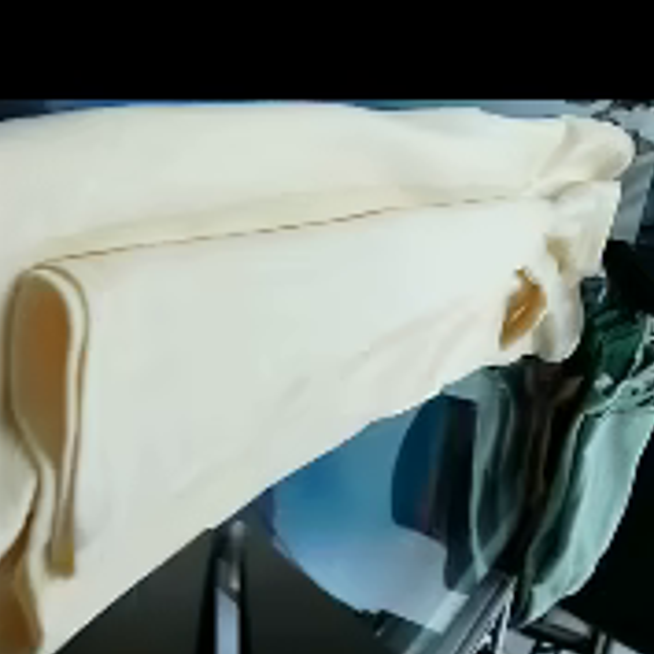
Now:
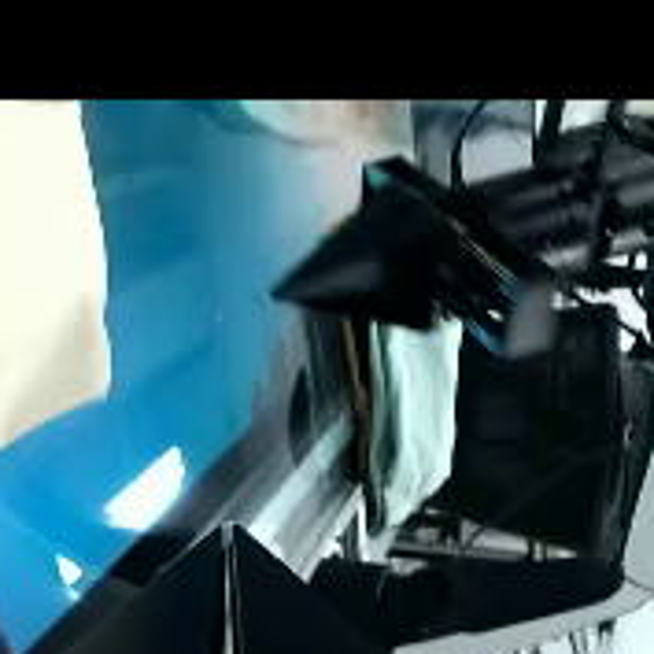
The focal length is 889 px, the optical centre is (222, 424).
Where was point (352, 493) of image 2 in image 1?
[507, 584]
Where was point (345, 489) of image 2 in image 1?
[498, 580]
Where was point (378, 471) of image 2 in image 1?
[534, 564]
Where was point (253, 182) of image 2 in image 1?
hidden
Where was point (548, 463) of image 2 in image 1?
out of view
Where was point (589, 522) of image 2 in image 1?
out of view
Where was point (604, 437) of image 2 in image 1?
out of view
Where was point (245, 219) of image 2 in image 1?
hidden
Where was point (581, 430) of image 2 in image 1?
out of view
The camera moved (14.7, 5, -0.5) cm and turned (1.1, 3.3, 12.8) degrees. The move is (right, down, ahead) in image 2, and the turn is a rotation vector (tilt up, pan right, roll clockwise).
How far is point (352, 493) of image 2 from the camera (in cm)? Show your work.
Same point in image 1: (507, 584)
Lens distortion: small
Without the rotation = (507, 584) rotated by (-1.1, -3.3, -12.8) degrees = (482, 538)
Parallax in x = 482 - 352 = 130 px
Pixels from centre = 482 - 222 = 260 px
Depth = (focal length · move right - pixels from centre · move ahead) / parallax = (889 · 14.7 - 260 · (-0.5)) / 130 = (13068.3 - (-130)) / 130 = 13198.3 / 130 = 101.5 cm
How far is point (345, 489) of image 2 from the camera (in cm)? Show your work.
Same point in image 1: (498, 580)
Lens distortion: small
Without the rotation = (498, 580) rotated by (-1.1, -3.3, -12.8) degrees = (473, 536)
Parallax in x = 473 - 345 = 128 px
Pixels from centre = 473 - 222 = 251 px
Depth = (focal length · move right - pixels from centre · move ahead) / parallax = (889 · 14.7 - 251 · (-0.5)) / 128 = (13068.3 - (-125.5)) / 128 = 13193.8 / 128 = 103.1 cm
